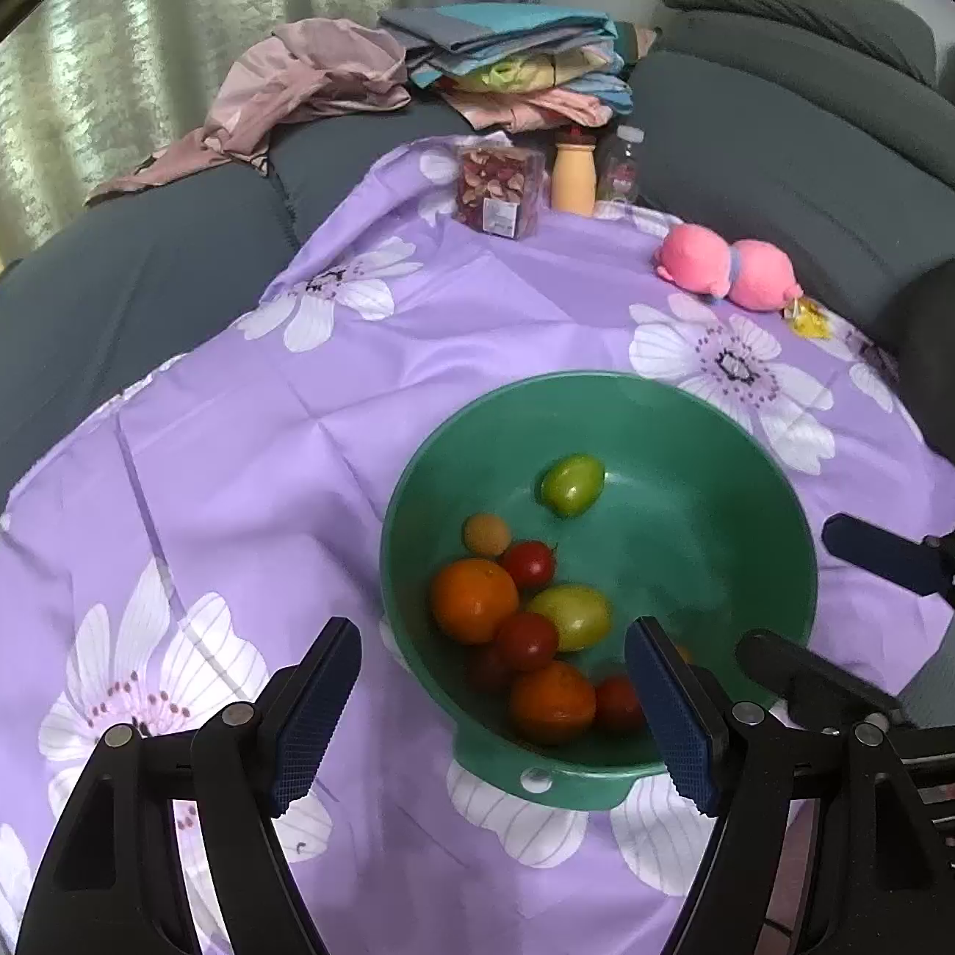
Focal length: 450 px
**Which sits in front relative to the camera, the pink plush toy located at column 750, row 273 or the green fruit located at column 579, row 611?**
The green fruit

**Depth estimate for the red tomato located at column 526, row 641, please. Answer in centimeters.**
Approx. 20 cm

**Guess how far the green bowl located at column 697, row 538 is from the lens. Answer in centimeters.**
Approx. 26 cm

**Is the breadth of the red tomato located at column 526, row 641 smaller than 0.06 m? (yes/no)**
Yes

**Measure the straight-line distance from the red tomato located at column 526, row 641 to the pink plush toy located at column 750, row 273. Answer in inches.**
Approx. 19 in

